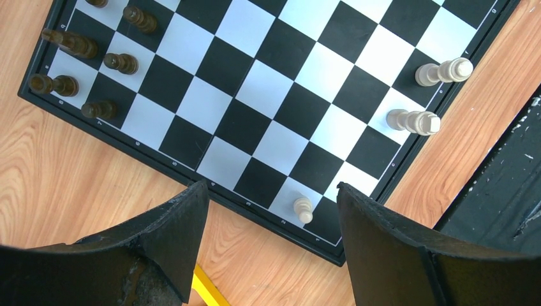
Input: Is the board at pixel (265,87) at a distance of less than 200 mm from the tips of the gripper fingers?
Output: Yes.
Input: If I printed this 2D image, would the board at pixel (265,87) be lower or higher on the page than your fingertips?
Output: Higher.
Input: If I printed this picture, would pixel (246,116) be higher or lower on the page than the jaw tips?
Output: Higher.
